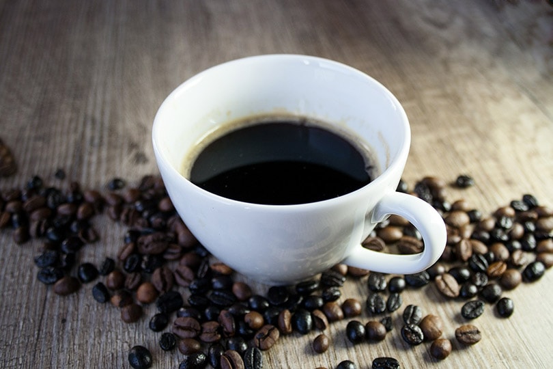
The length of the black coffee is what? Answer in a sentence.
The longest visible dimension of the black coffee is 7.0 cm.

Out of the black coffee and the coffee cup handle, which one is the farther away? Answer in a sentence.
Of the black coffee and the coffee cup handle, the more distant from the viewpoint is the black coffee.

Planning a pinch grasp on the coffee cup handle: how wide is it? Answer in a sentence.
A gripper closing on the coffee cup handle needs an opening of about 2.7 cm.

